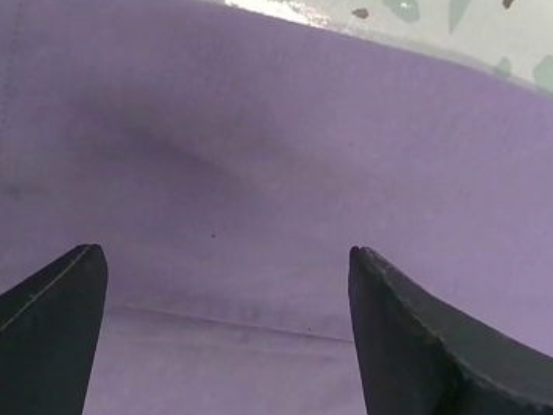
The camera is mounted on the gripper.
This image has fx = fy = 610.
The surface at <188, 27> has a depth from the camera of 17.4 centimetres.
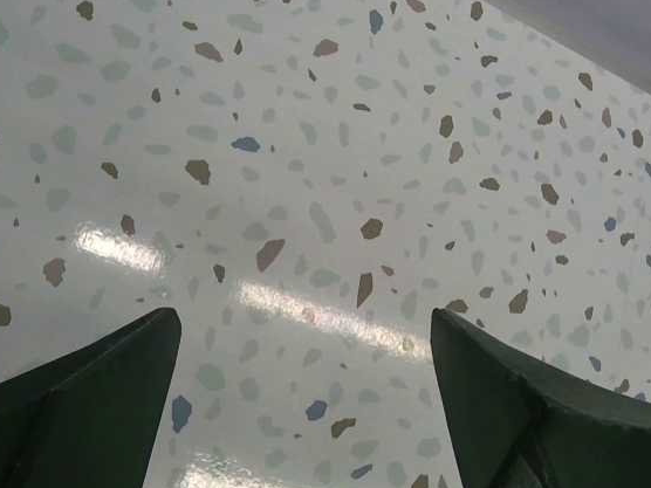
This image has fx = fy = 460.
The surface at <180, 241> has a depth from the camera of 30.1 centimetres.
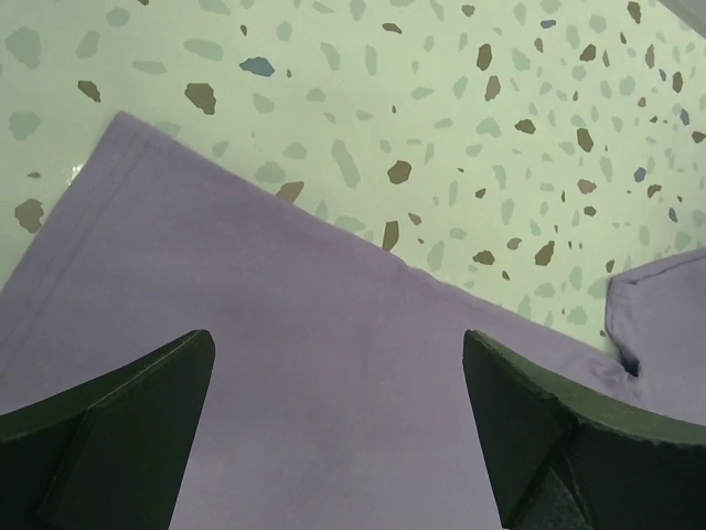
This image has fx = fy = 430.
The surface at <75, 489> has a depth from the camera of 7.6 centimetres.
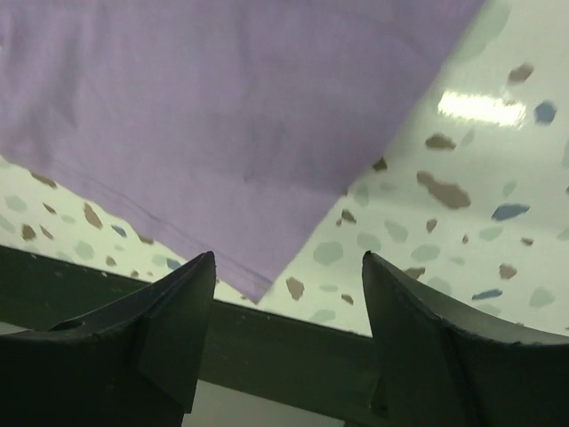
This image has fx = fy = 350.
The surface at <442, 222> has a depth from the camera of 18.5 centimetres.
